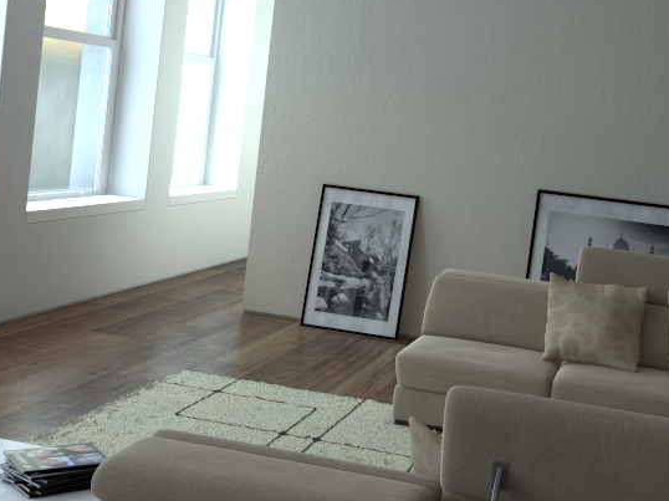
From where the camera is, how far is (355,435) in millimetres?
5273

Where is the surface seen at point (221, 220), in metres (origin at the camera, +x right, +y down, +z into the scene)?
(-1.00, -0.27, 10.02)

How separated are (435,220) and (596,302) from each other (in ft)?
7.01

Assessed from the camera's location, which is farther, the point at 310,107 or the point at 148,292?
the point at 148,292

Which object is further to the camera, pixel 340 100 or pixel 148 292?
pixel 148 292

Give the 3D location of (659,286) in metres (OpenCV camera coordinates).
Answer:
(1.71, 0.20, 5.72)

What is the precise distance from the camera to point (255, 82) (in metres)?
10.3

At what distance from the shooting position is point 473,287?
596 centimetres

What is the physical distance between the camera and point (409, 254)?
7.58 m

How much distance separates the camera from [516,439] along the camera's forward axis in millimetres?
2480

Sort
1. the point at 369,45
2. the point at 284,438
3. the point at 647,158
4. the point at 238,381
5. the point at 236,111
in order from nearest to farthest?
the point at 284,438 < the point at 238,381 < the point at 647,158 < the point at 369,45 < the point at 236,111

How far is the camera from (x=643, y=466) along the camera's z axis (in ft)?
7.88

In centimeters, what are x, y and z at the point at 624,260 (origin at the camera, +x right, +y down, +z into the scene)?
(155, 6, 580)

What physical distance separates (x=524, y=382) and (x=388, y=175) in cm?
270

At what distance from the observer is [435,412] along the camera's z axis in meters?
5.43

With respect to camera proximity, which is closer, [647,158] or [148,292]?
[647,158]

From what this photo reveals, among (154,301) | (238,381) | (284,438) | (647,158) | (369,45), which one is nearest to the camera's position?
(284,438)

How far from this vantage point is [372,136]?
7677 mm

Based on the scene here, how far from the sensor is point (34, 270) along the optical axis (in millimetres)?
7264

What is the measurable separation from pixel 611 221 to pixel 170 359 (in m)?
2.95

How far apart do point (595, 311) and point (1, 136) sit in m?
3.61

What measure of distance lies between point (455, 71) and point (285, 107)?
126 centimetres

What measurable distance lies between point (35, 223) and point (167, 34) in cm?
204
